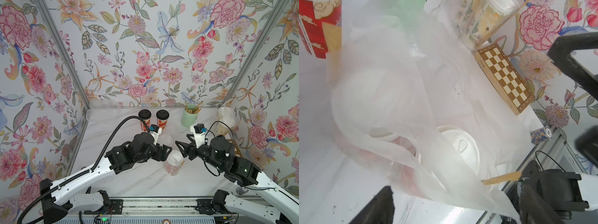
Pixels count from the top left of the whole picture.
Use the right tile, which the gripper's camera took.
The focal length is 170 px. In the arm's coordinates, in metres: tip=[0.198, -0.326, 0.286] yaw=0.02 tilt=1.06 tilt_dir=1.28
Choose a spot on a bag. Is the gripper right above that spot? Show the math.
Bag: at (447, 79)
Where the gripper would land: (385, 199)
Gap right in the image ~ 0.115 m
Gap up in the image ~ 0.287 m
Image right, in the arm's axes = (cos(yaw), sin(yaw)) = (cos(0.02), sin(0.02)) = (1.000, 0.020)
Image up, in the arm's axes = (-sin(yaw), cos(yaw)) = (-0.020, 1.000)
Move = gap right * image right + gap up * image up = 0.115 * (1.000, 0.020) + 0.287 * (-0.020, 1.000) = (0.109, 0.289) m
Target = tip + move = (0.198, -0.326) + (0.109, 0.289) = (0.307, -0.037) m
Distance to move = sqrt(0.109**2 + 0.289**2) = 0.309 m
Lined up (within 0.02 m)? 0.309 >= 0.02, so no
